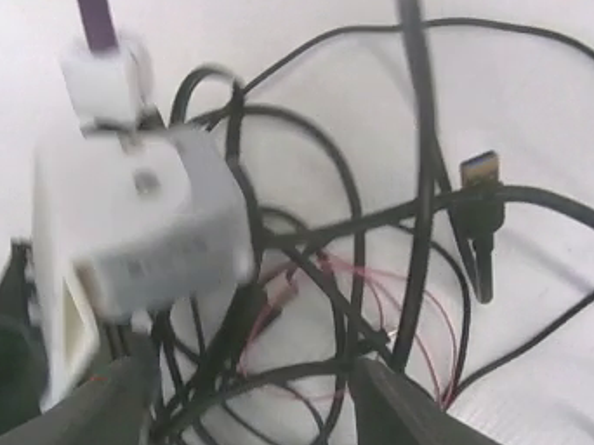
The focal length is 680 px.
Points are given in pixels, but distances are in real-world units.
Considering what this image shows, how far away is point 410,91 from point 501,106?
47 mm

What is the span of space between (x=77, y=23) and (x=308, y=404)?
25.7cm

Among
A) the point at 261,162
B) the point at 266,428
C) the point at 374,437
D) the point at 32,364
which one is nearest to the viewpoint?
the point at 374,437

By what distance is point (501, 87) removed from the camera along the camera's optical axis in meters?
0.37

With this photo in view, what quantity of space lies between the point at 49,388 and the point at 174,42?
25.5cm

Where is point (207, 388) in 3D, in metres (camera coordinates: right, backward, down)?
(-0.045, -0.333, 0.084)

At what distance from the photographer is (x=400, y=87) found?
0.37m

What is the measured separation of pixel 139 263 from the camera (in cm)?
15.9

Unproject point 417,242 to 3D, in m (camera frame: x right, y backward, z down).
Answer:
(0.060, -0.343, 0.010)

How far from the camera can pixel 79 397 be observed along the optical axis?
11.3 cm

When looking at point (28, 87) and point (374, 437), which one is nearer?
point (374, 437)

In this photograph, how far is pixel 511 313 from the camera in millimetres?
338

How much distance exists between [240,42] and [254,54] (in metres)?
0.01

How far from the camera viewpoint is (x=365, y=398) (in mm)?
136

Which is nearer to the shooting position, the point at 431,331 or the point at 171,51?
the point at 431,331

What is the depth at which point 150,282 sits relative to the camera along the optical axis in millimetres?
165

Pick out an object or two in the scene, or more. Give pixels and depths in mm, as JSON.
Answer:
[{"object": "white box", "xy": [139, 237], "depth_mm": 153}]

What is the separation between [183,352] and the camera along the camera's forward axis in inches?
13.53
